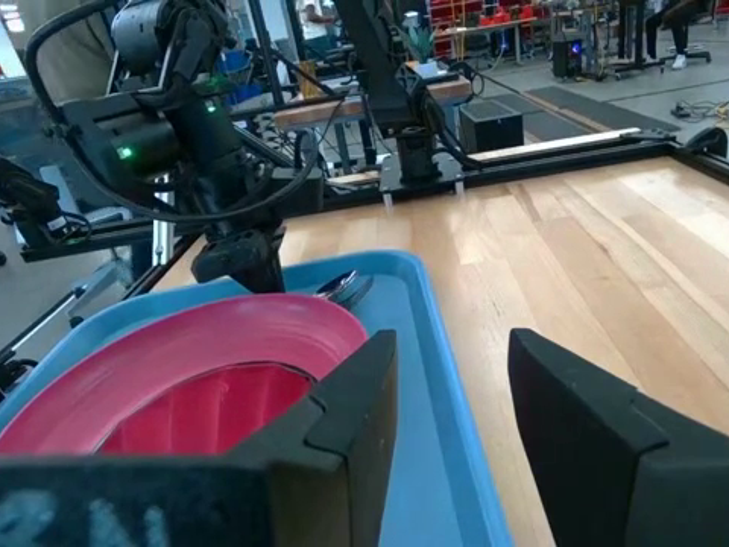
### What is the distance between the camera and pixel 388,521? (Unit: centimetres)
26.5 centimetres

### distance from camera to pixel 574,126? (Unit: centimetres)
332.7 centimetres

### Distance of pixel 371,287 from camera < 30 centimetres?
No

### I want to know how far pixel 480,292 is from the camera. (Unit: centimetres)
45.6 centimetres

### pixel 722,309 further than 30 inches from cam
No

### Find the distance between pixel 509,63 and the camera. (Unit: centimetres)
531.9 centimetres

